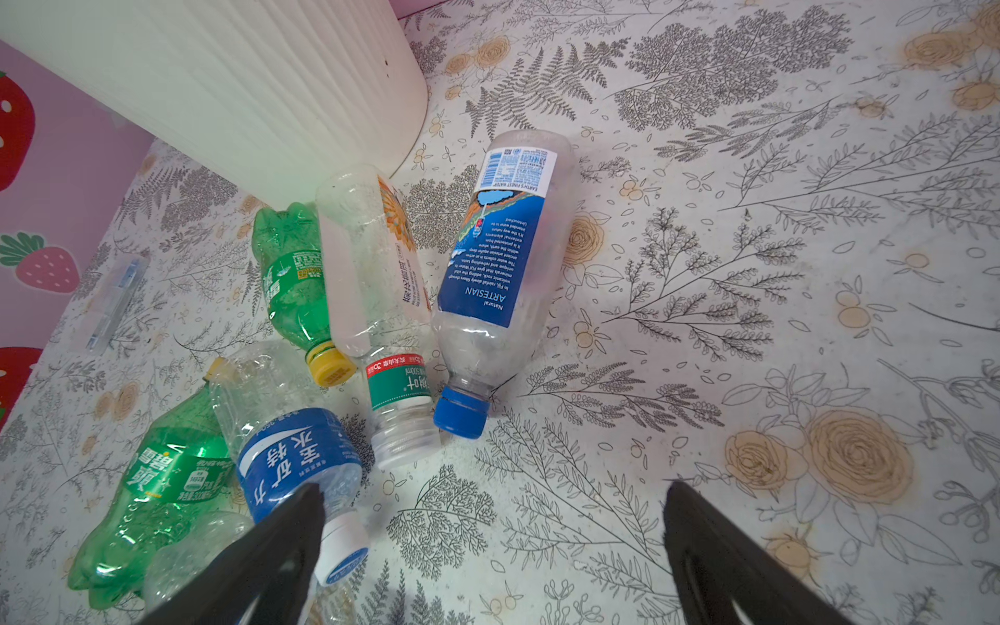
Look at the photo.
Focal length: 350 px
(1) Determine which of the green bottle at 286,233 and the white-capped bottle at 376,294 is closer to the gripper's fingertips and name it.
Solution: The white-capped bottle.
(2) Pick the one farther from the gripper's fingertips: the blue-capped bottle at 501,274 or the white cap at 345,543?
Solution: The white cap.
